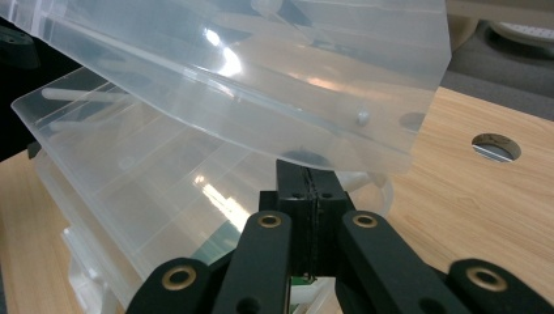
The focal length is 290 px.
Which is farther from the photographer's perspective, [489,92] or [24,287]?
[489,92]

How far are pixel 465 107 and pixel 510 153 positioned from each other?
0.301 ft

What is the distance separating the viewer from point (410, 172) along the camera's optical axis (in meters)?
0.335

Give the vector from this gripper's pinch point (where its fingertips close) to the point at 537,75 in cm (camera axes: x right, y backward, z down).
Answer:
(122.7, -122.4, -39.2)

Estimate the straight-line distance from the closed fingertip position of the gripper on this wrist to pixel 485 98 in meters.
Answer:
1.529

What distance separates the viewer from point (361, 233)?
6.7 centimetres

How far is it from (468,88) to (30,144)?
163.0cm

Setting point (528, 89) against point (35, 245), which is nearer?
point (35, 245)

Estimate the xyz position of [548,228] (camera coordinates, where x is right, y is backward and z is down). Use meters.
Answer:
(0.257, -0.267, 0.068)

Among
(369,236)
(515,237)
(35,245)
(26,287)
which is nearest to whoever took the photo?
(369,236)

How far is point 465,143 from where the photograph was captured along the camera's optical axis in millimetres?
353

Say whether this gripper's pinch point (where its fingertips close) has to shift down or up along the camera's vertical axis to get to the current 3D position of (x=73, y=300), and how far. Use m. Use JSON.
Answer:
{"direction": "down", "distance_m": 0.138}

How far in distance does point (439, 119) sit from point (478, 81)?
1.286 metres

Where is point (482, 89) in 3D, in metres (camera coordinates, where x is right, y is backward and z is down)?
(0.975, -1.331, -0.317)

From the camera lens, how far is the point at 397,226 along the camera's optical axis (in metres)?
0.291

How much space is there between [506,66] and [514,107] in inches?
13.51

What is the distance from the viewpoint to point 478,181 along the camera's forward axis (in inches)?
12.34

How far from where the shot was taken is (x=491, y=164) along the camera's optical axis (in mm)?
326

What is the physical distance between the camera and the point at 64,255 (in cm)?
32.4

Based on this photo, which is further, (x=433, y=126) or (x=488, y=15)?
(x=488, y=15)

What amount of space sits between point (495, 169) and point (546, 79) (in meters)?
1.454

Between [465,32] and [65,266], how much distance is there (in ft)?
6.529

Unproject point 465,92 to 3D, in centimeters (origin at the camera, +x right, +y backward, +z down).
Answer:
(89.7, -133.6, -30.6)

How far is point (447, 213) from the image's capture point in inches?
11.51

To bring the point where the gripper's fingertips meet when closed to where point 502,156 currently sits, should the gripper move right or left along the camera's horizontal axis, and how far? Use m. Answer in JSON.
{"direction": "right", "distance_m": 0.258}

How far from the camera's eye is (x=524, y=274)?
24.4 cm

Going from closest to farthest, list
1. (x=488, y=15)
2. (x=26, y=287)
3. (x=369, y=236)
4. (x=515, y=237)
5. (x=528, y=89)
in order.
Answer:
(x=369, y=236), (x=515, y=237), (x=26, y=287), (x=488, y=15), (x=528, y=89)
